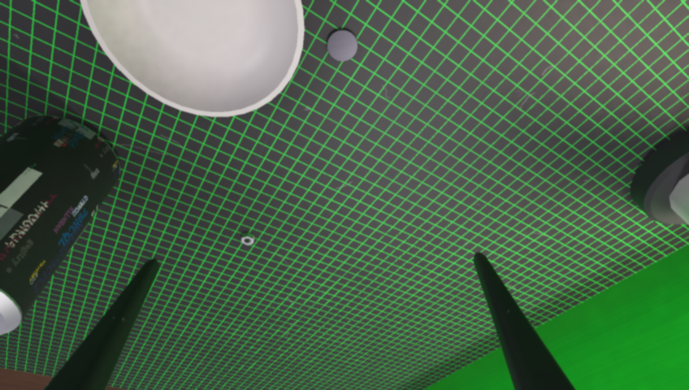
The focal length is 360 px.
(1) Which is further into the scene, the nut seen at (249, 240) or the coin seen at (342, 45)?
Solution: The nut
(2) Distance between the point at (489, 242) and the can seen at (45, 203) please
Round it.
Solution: Approx. 13 inches
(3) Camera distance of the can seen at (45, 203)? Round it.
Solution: Approx. 8 inches
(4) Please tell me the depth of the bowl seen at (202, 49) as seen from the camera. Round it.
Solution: Approx. 8 inches
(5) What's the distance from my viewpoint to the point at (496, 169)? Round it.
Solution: Approx. 11 inches
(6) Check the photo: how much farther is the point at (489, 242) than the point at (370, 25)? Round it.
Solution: Approx. 5 inches
